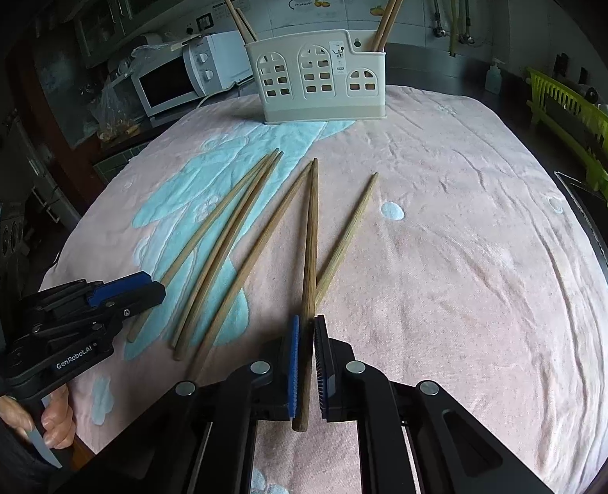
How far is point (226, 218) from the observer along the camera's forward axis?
215mm

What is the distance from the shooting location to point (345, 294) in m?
0.149

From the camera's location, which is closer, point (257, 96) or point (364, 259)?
point (364, 259)

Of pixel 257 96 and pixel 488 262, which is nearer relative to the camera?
pixel 488 262

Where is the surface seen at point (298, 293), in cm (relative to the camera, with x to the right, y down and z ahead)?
(-0.4, 3.0, 15.5)

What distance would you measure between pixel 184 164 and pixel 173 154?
0.077 meters

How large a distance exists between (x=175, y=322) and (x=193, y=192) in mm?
161

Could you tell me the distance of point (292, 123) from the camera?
1.089 feet

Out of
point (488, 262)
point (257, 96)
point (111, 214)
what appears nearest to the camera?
point (488, 262)

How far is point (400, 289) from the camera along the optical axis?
0.144 meters

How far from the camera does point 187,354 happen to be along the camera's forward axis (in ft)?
0.447

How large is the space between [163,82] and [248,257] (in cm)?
98.9

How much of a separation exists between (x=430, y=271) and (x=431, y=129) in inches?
9.85

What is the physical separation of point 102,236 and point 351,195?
0.324 metres

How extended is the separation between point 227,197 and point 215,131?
233 mm

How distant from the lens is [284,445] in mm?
94

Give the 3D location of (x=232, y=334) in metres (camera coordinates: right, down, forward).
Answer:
(-0.046, 0.056, 0.142)

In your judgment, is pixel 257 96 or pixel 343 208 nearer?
pixel 343 208

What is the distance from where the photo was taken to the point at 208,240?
20.0 centimetres

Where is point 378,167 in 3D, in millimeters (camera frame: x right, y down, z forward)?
(76, -82, 229)

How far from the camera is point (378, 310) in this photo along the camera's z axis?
13.8 cm

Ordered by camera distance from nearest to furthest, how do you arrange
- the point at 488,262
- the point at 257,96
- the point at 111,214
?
1. the point at 488,262
2. the point at 111,214
3. the point at 257,96

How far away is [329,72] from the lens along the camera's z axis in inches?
10.57
